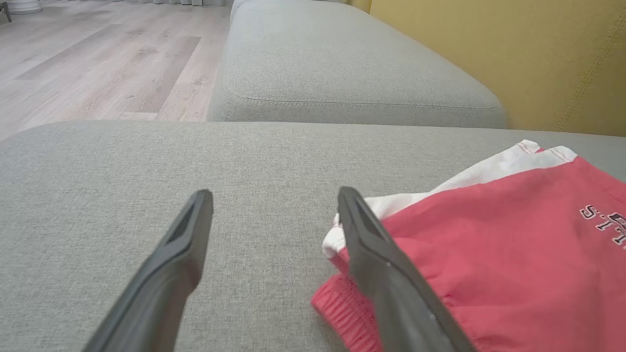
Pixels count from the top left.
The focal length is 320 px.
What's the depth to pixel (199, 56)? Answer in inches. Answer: That's 69.5 in.
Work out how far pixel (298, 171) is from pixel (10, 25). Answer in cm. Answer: roughly 292.7 cm
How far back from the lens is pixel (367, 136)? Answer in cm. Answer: The camera is 37.3 cm from pixel (367, 136).
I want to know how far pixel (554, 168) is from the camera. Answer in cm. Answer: Somewhere near 30.0 cm.
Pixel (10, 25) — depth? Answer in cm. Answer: Somewhere near 194.4 cm.
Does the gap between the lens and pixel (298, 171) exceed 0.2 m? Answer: Yes
